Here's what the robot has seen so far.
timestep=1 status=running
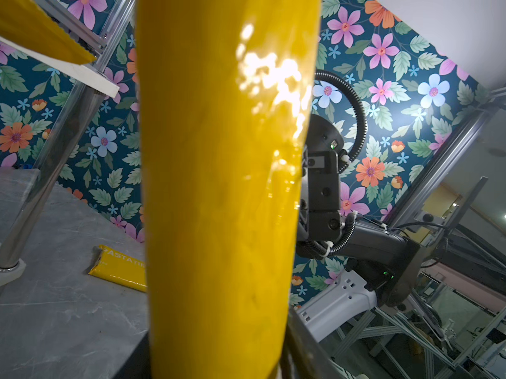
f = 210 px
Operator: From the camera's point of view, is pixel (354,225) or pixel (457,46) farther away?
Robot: pixel (457,46)
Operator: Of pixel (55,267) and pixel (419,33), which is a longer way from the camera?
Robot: pixel (419,33)
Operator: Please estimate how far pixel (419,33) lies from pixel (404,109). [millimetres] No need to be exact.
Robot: 192
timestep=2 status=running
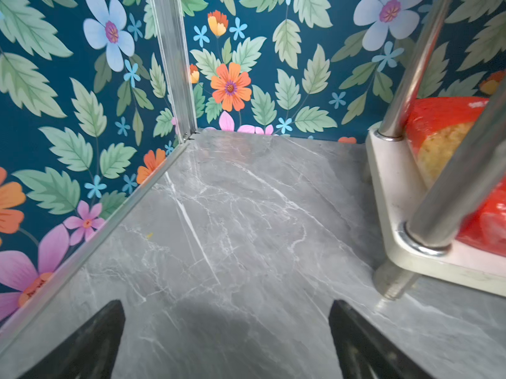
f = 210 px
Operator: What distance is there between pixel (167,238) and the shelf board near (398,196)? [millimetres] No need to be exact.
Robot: 231
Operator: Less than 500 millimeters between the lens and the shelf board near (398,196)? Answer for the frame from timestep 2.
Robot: Yes
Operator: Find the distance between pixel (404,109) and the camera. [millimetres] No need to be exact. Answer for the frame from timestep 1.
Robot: 684
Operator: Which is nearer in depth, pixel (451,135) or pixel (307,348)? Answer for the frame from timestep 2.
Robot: pixel (307,348)
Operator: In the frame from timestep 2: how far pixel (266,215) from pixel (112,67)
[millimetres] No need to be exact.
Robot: 303
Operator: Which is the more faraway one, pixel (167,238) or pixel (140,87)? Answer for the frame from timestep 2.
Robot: pixel (140,87)
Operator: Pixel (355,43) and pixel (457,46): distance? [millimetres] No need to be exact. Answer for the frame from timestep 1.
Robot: 279
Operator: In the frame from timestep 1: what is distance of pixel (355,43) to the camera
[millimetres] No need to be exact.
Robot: 651
